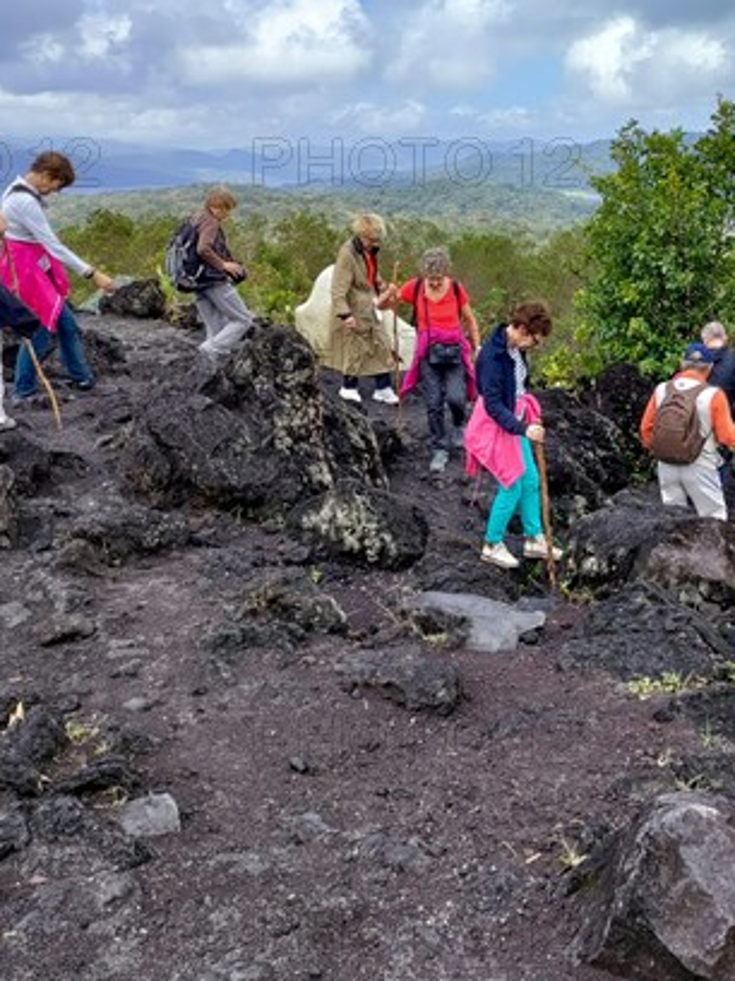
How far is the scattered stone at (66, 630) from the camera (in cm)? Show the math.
Opposite edges: (36, 635), (94, 624)
Real size ≈ 33.7 cm
Size in the image = √((94 - 36)² + (635 - 624)²) = 59 px
Focal length ≈ 1030 px
Distance from the camera = focal length × real size / size in the image = 1030 × 33.7 / 59 = 588.3 cm
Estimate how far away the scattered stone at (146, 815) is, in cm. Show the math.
Opposite edges: (118, 818), (181, 817)
Real size ≈ 26.4 cm
Size in the image = √((181 - 118)² + (818 - 817)²) = 63 px
Distance from the camera = focal length × real size / size in the image = 1030 × 26.4 / 63 = 431.6 cm
